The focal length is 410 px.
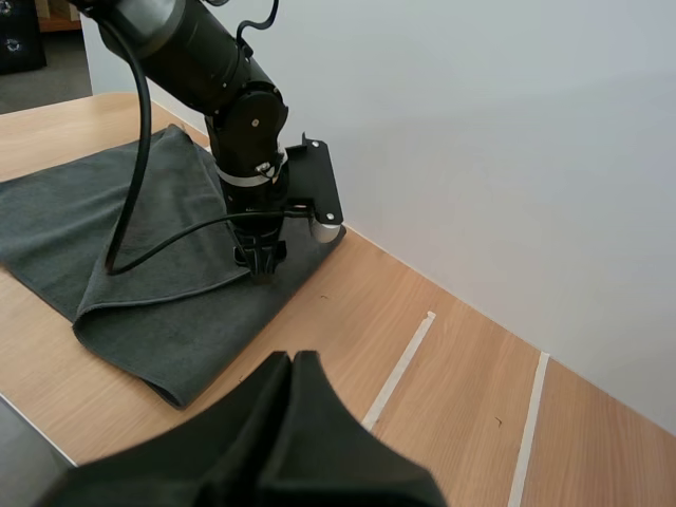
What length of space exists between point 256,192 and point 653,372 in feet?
1.748

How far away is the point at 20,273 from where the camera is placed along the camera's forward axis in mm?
421

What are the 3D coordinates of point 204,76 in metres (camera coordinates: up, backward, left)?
(0.124, -0.279, 0.095)

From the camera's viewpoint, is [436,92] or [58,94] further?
[58,94]

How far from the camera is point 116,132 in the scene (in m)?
0.636

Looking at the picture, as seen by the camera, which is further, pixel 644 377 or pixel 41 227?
pixel 644 377

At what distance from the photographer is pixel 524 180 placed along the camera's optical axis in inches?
18.85

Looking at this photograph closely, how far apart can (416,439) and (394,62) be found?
1.404 ft

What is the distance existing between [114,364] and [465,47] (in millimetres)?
484

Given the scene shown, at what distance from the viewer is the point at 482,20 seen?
41.9cm

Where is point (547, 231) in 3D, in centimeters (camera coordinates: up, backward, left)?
(3.1, -49.5, -24.9)

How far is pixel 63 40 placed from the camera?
2198 mm

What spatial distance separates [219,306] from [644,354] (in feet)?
1.720

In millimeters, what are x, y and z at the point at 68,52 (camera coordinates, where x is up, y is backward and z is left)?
(1074, -2121, 1437)

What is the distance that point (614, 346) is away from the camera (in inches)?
20.54

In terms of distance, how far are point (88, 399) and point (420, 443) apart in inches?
12.63

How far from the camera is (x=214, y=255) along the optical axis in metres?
0.515

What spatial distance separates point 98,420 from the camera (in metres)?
0.348

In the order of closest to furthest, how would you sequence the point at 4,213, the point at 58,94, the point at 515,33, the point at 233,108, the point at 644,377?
1. the point at 233,108
2. the point at 515,33
3. the point at 4,213
4. the point at 644,377
5. the point at 58,94

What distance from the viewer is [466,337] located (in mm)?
554

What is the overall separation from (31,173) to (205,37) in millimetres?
405

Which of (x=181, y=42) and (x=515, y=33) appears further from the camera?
(x=515, y=33)

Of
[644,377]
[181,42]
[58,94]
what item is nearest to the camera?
[181,42]
